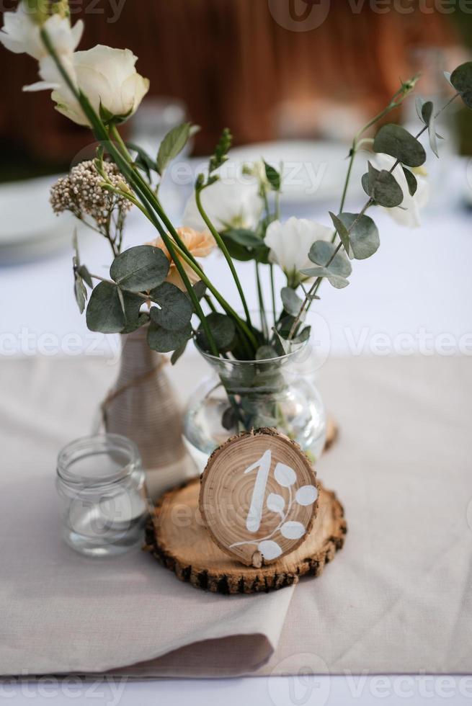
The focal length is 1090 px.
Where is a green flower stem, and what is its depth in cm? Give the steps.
Pixel: (132, 181)
Edges: (43, 28), (216, 354)
Size in pixels = √((216 - 43)² + (354 - 28)²) = 369 px
True size ≈ 25.1 cm
Distance = focal length × true size / size in pixels = 1090 × 25.1 / 369 = 74.1 cm
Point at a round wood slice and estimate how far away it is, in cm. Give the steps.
Pixel: (216, 565)
Edges: (147, 542), (339, 549)
Size in pixels = √((339 - 147)² + (549 - 542)²) = 192 px
True size ≈ 15.7 cm
Distance = focal length × true size / size in pixels = 1090 × 15.7 / 192 = 89.1 cm
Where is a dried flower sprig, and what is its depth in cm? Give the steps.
Pixel: (94, 199)
Edges: (68, 173), (123, 228)
Size in pixels = √((123 - 68)² + (228 - 173)²) = 78 px
True size ≈ 5.9 cm
Distance = focal length × true size / size in pixels = 1090 × 5.9 / 78 = 82.4 cm
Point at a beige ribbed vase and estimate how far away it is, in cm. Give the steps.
Pixel: (148, 413)
Edges: (127, 334), (166, 488)
Size in pixels = √((166 - 127)² + (488 - 334)²) = 159 px
True size ≈ 14.0 cm
Distance = focal length × true size / size in pixels = 1090 × 14.0 / 159 = 96.0 cm
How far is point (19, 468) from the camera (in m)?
1.022
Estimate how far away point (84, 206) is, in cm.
82.9
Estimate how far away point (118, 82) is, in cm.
77.2
